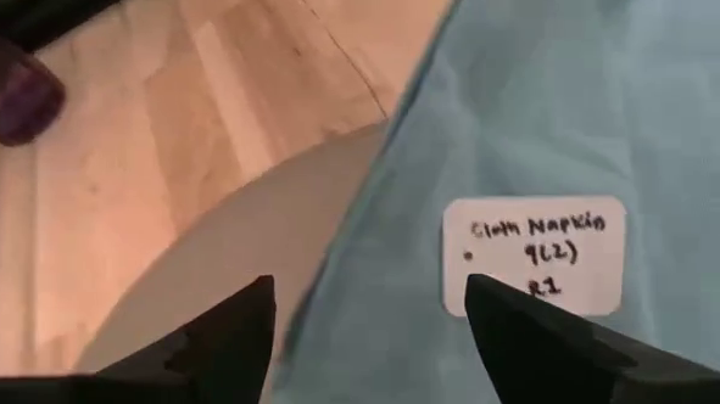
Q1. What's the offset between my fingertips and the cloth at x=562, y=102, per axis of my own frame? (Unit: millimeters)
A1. right by 86, then up by 45, then forward by 78

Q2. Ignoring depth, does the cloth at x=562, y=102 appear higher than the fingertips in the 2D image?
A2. yes

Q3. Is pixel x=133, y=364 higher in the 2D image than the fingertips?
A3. no

